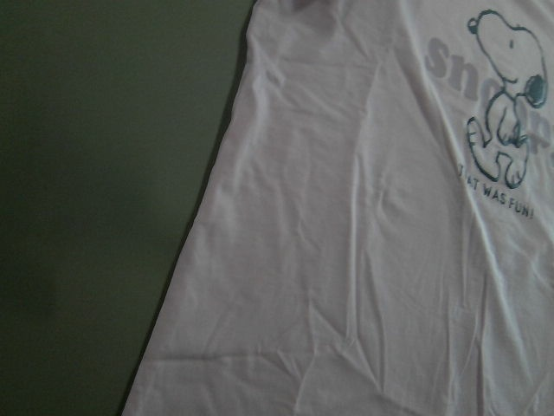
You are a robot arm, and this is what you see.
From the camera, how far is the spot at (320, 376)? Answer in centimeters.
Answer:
Approximately 26.8 centimeters
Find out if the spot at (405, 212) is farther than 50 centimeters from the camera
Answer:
No
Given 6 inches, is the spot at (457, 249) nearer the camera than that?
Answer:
No
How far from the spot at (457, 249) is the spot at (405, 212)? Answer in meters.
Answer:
Approximately 0.062 meters
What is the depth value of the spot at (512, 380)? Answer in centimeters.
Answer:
Approximately 35.4 centimeters
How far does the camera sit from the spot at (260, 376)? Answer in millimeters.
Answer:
Approximately 250 millimeters
